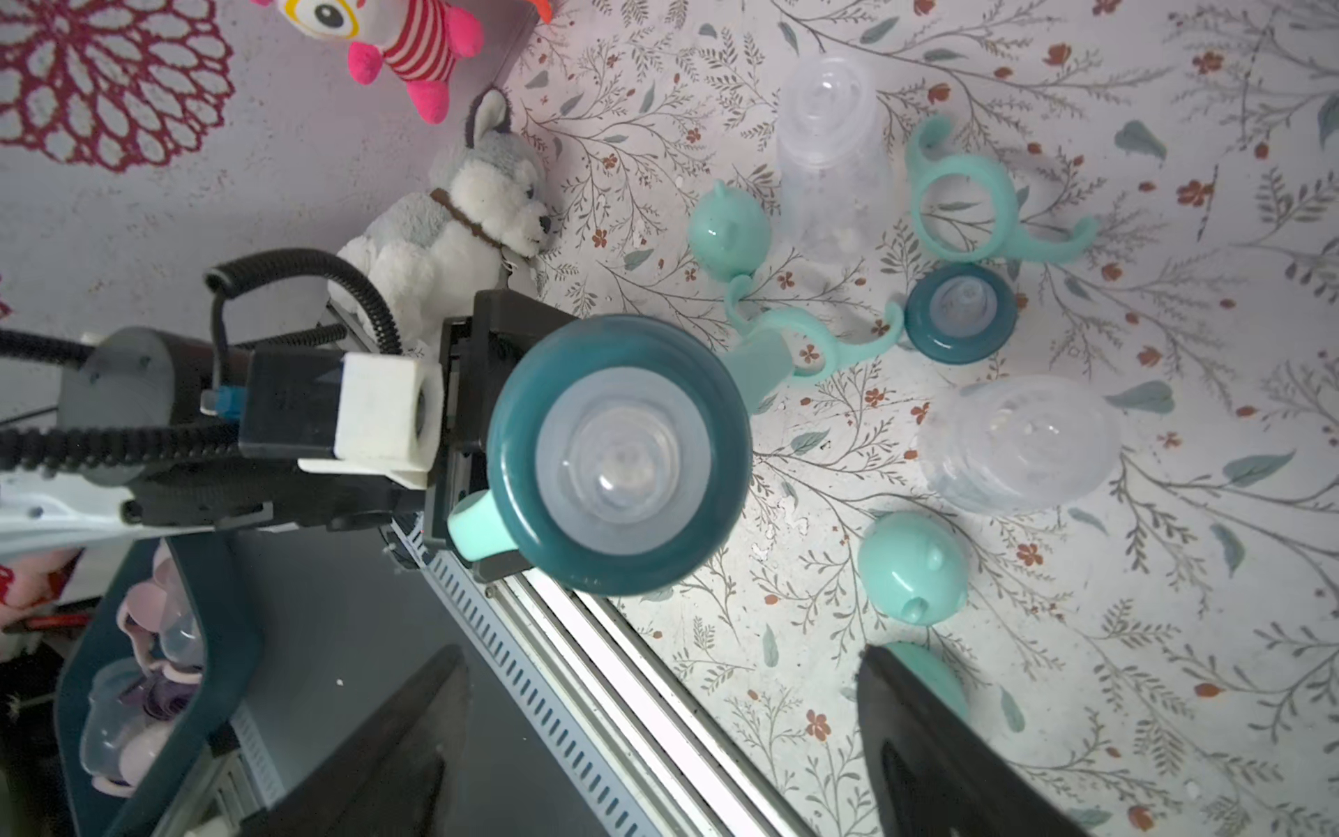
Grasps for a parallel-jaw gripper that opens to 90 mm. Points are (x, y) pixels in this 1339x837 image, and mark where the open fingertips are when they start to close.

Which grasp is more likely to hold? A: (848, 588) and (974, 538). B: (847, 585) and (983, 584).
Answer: B

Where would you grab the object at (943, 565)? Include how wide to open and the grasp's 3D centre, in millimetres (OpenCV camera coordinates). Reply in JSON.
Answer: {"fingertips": [[845, 570], [981, 579]], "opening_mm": 82, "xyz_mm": [166, 103, 315]}

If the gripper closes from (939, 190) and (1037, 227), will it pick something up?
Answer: No

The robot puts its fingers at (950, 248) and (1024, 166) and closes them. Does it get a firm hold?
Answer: Yes

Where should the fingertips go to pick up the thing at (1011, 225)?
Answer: [[956, 229], [1031, 204]]

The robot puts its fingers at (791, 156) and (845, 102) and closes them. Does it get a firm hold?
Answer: No

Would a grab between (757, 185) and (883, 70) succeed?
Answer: Yes

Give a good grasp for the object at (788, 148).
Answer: [[762, 163], [900, 121]]

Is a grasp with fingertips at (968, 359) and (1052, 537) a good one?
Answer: Yes

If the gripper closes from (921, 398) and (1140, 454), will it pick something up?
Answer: Yes

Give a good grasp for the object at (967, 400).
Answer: [[994, 360], [1043, 534]]

